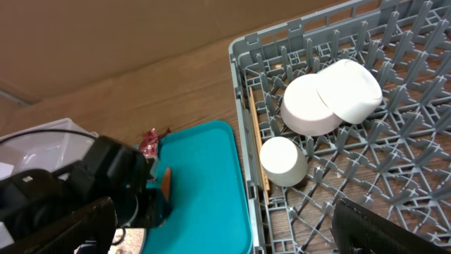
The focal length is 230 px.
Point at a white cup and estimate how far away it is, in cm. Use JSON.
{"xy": [282, 157], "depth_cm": 33.8}
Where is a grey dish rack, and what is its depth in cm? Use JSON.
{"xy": [392, 37], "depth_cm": 48.0}
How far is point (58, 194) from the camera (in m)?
0.253
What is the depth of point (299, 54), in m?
0.548
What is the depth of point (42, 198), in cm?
24.1
